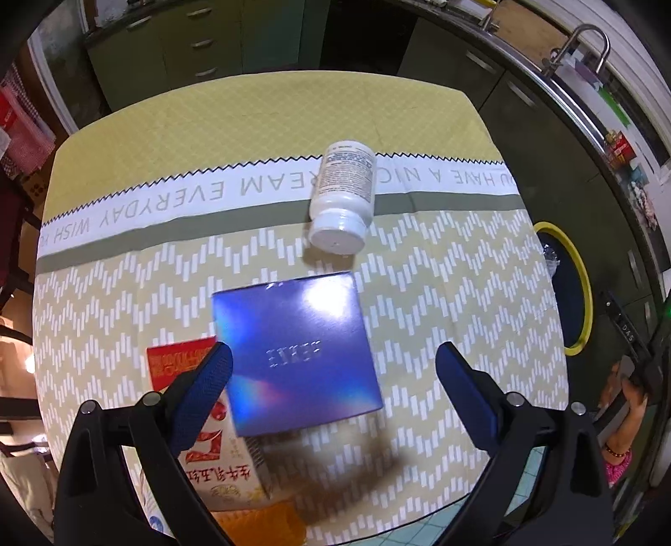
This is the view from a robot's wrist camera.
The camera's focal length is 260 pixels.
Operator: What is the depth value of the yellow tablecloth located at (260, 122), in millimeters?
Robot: Approximately 232 mm
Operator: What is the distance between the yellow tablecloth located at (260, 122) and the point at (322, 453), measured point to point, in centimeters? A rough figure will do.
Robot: Approximately 31 cm
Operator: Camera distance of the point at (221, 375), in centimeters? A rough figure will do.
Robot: Approximately 10 cm
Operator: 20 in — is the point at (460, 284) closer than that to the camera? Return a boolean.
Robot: True
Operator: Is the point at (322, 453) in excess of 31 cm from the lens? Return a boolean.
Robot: False
